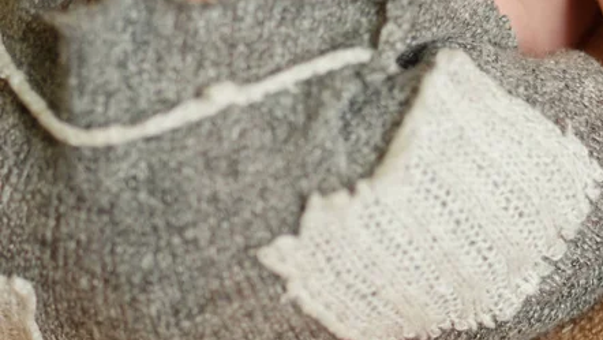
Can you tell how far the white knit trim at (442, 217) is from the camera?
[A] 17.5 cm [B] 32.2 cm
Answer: [B]
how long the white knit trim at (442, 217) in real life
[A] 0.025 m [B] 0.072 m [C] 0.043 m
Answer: [B]
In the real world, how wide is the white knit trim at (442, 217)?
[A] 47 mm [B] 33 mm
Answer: [A]
